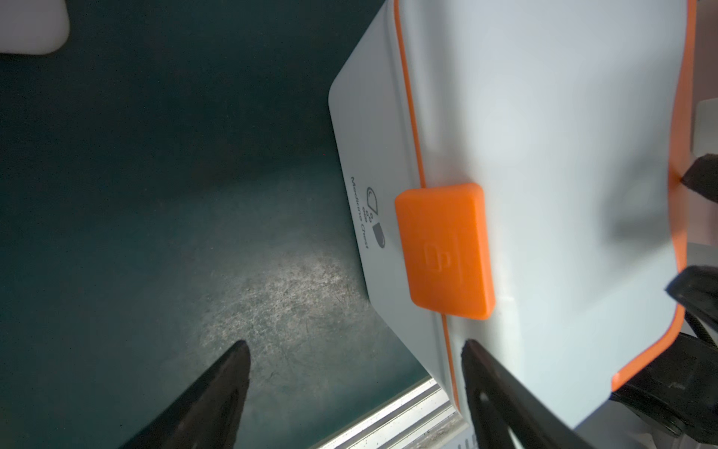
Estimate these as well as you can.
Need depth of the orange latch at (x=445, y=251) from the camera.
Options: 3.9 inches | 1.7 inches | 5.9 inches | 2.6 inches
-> 3.9 inches
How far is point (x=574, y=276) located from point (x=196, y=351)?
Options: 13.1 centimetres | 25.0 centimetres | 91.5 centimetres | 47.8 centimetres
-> 25.0 centimetres
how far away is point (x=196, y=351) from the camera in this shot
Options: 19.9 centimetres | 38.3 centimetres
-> 19.9 centimetres
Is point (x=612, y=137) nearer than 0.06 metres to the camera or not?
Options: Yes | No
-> No
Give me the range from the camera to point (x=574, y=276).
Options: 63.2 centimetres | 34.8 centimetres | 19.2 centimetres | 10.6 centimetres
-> 10.6 centimetres
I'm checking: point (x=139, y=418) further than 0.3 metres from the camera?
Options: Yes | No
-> No
